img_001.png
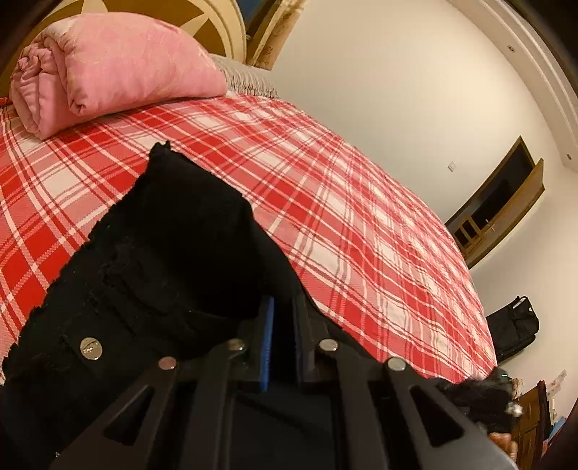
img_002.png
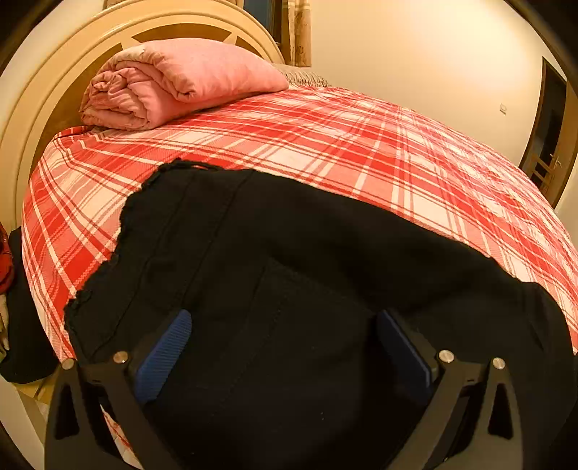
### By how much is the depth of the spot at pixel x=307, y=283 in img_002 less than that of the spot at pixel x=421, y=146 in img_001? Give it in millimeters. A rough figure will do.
1585 mm

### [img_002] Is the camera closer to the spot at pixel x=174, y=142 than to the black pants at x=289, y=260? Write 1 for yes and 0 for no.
0

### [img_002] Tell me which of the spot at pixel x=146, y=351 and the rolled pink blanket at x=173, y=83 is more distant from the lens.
the rolled pink blanket at x=173, y=83

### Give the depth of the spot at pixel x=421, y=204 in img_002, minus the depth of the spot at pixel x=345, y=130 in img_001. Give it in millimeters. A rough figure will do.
-1551 mm

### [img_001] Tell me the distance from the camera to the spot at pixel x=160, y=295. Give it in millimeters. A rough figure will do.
124 mm

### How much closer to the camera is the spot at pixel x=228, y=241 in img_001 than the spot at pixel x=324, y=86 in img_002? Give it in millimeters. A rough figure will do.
852 mm

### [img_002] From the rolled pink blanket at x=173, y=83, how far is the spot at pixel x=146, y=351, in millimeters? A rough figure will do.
434 mm

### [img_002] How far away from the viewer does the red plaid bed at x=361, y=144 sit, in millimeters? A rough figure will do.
315 mm

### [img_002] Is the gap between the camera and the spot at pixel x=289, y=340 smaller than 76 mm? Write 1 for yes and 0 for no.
0

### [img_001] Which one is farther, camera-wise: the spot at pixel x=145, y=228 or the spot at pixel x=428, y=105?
the spot at pixel x=428, y=105

